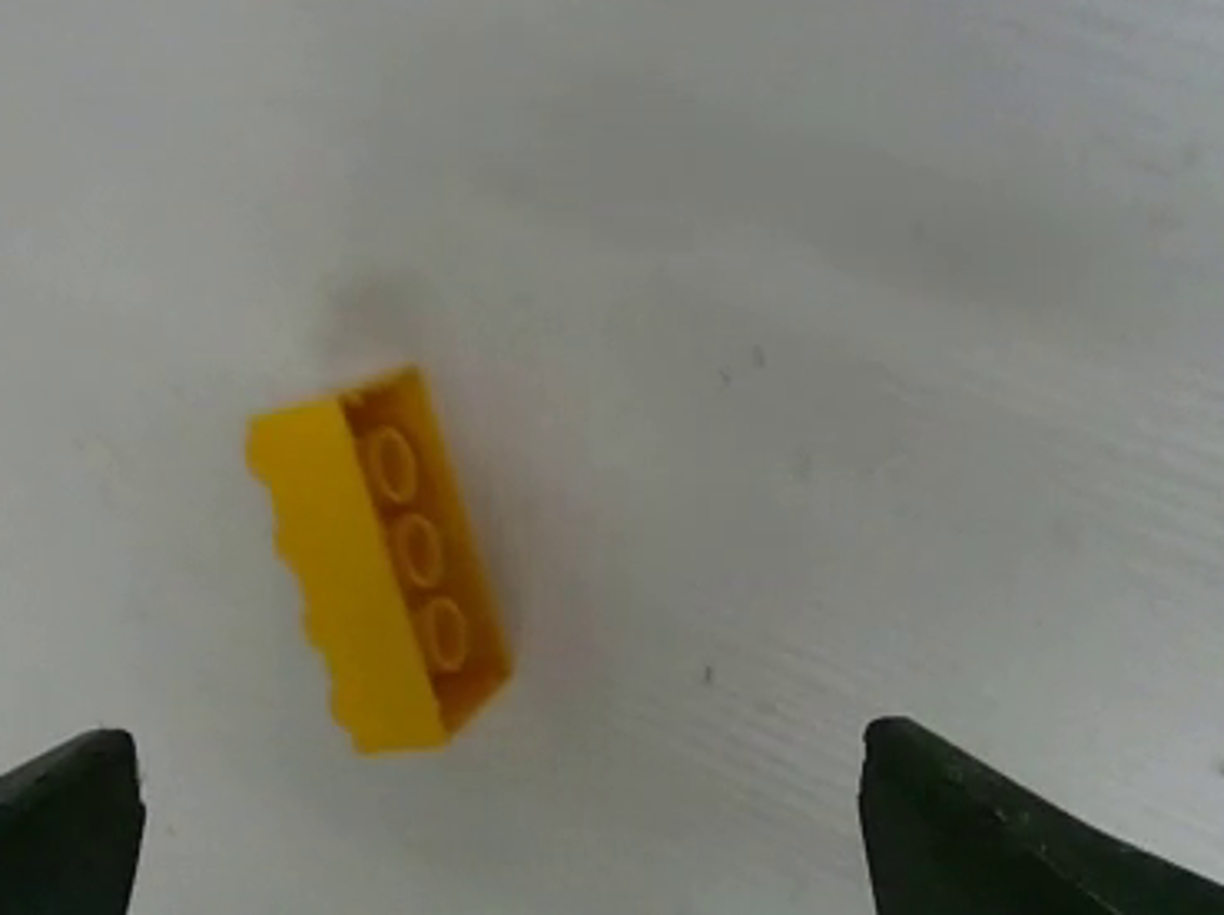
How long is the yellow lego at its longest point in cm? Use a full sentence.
Along its longest axis, the yellow lego measures 6.2 centimeters.
